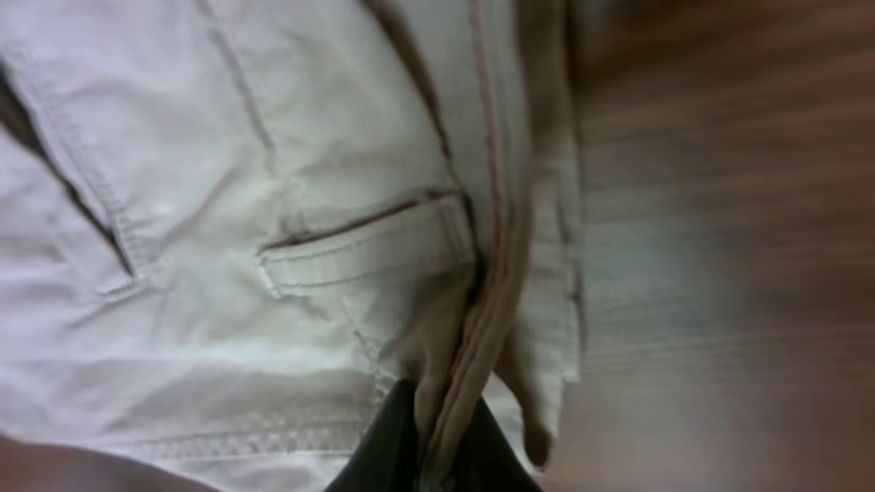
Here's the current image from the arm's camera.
What's the lateral misalignment of the cloth at (305, 163) relative to the jaws?
=> Left: 4cm
In the gripper's own frame, where vertically is the cloth at (305, 163) compared with the gripper's line of pointing?
=> Up: 4cm
